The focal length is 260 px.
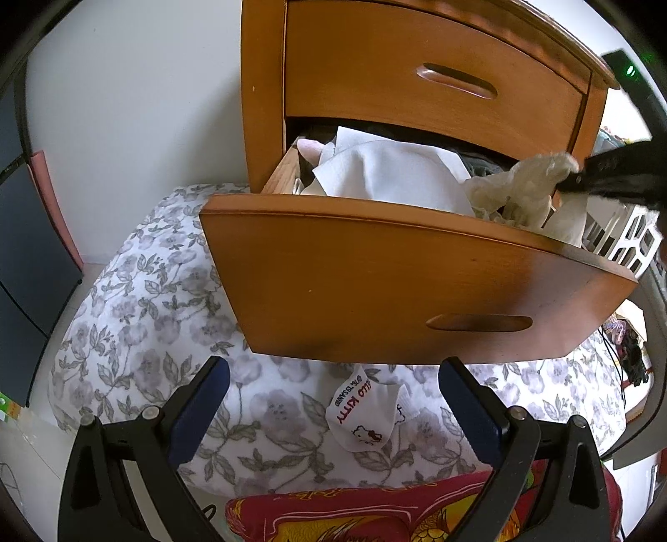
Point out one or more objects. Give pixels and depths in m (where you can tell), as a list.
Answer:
- flat white cloth (388, 175): 0.190 m
- red patterned cloth (375, 517)
- small white Hello Kitty sock (363, 417): 0.254 m
- floral quilt (138, 317): 0.361 m

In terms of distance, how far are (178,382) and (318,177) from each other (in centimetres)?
32.5

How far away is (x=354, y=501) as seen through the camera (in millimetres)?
134

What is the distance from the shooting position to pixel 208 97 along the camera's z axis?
489 mm

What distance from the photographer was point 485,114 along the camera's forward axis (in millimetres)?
206

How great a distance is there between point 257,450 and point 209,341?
17.7 cm

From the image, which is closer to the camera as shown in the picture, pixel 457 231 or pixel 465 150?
pixel 457 231

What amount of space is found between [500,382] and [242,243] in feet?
1.35

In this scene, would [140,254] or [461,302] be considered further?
[140,254]

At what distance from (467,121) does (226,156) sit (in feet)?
2.13

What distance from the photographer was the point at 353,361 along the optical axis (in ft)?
0.71

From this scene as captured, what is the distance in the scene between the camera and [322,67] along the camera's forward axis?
192 millimetres

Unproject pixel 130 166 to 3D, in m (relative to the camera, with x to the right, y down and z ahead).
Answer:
(-0.726, -0.431, 0.629)

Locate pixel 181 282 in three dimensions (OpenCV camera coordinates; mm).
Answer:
(-283, -8, 419)

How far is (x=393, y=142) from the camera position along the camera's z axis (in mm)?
218

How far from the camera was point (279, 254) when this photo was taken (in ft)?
0.42

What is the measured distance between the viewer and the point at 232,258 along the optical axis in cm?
13.2

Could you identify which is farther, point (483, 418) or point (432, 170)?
point (432, 170)
